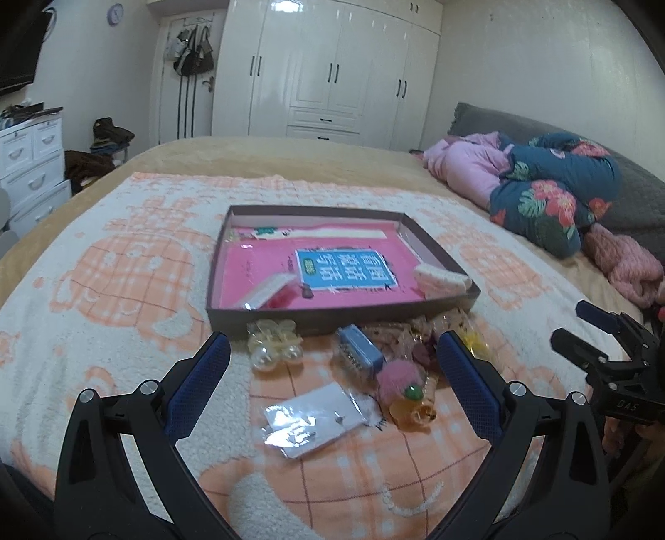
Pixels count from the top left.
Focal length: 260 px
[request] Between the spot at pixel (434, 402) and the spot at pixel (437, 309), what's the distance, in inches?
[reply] approx. 4.2 inches
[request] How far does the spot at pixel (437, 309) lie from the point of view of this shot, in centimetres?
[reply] approx. 25.8 centimetres
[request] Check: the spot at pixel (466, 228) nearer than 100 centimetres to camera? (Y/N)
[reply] Y
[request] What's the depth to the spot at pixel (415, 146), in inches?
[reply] approx. 109.4 inches
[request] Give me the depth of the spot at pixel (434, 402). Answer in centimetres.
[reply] approx. 18.2 centimetres
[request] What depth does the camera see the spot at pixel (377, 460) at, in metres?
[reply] approx. 0.136 metres
